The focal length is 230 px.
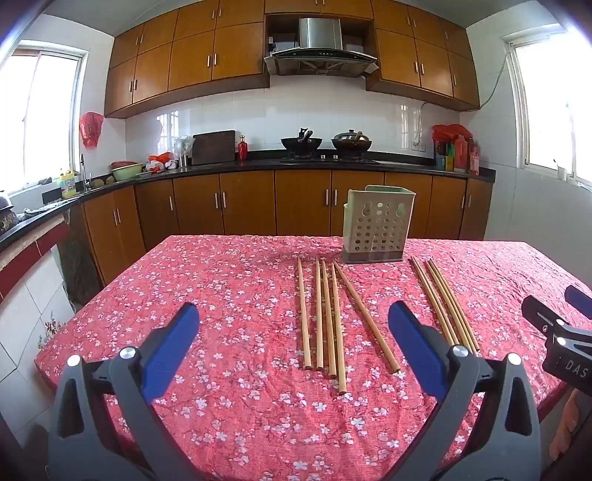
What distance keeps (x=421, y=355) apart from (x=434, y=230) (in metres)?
1.886

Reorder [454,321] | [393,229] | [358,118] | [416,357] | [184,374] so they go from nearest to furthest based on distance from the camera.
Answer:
[416,357] → [184,374] → [454,321] → [393,229] → [358,118]

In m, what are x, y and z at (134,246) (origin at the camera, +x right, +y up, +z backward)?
(-1.284, -0.043, -1.494)

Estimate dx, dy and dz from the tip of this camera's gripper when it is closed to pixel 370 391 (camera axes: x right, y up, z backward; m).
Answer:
(0.075, -0.112, -0.049)

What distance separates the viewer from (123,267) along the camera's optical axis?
1325 millimetres

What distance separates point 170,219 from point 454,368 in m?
1.828

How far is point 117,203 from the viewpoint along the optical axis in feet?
4.121

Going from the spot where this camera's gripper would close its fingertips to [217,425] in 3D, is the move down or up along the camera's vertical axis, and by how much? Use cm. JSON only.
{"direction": "down", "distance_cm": 12.7}

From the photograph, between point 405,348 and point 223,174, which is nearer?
point 405,348

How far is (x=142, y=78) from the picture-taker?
1.276 metres

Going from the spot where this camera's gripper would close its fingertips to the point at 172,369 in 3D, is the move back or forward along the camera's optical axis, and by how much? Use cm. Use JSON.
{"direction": "back", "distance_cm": 5.7}

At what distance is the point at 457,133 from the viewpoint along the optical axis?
5.110 feet

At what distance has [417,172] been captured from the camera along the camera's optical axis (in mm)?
1437

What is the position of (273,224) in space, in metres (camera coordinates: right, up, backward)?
(-0.149, 0.123, -1.582)

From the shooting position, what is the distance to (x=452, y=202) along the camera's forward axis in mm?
1510

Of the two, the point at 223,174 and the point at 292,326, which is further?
the point at 223,174

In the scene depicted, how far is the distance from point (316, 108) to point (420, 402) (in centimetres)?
211.2

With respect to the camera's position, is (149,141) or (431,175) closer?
(431,175)

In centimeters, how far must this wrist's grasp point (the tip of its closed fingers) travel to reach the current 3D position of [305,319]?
16.6

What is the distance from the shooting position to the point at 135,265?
1.345 ft

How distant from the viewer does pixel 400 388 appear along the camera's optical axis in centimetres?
17.6

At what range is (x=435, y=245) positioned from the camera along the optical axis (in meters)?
0.508

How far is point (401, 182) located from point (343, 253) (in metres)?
1.292

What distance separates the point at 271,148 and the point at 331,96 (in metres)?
0.745

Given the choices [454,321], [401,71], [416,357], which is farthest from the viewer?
[401,71]

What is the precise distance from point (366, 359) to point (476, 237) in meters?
2.141

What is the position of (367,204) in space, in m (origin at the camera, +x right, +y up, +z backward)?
(0.129, 0.066, -0.390)
